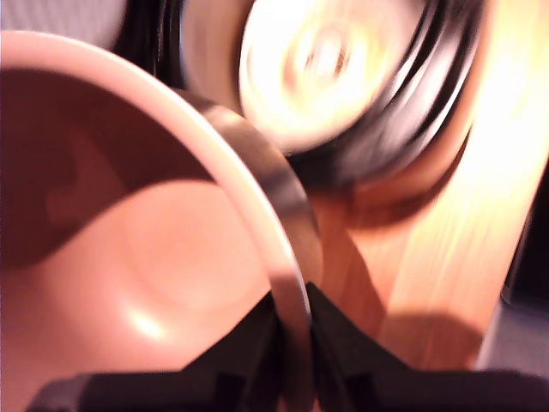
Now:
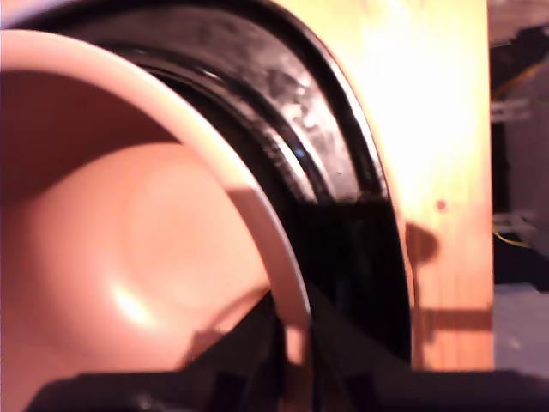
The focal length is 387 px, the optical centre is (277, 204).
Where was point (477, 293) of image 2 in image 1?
[526, 173]
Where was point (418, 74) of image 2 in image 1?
out of view
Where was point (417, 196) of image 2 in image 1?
[505, 80]
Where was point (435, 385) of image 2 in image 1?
on the gripper
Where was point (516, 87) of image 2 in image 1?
out of view
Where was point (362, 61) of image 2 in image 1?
out of view
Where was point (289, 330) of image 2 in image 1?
moved
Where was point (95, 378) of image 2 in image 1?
on the gripper
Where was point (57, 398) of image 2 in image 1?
on the gripper
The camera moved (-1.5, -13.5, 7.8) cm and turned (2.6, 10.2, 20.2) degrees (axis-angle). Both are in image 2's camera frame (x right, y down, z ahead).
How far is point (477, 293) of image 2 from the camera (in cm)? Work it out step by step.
Same point in image 1: (526, 173)
Lens distortion: small
With the camera's turn undone = (526, 173) rotated by (-2.6, -10.2, -20.2) degrees = (418, 127)
Parallax in y = 127 - 293 = -166 px
Pixels from centre = 127 - 204 = -77 px
Depth = (focal length * move down - pixels from centre * move ahead) / parallax = (387 * (-13.5) - (-77) * 7.8) / (-166) = (-5224.5 - (-600.6)) / (-166) = -4623.9 / (-166) = 27.9 cm
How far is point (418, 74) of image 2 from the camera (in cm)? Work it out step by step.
Same point in image 1: out of view, so can't triangulate
Estimated depth ~ 28.5 cm
